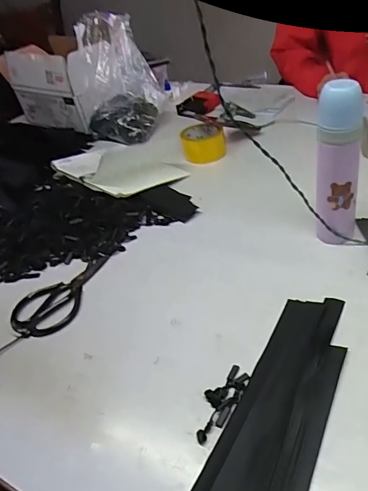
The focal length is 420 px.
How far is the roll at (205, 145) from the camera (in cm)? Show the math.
Edges: (180, 142), (226, 142)
Real size ~ 11.0 cm
Size in the image = 226 - 180 = 46 px
Depth = focal length * real size / size in the image = 420 * 11.0 / 46 = 100.4 cm
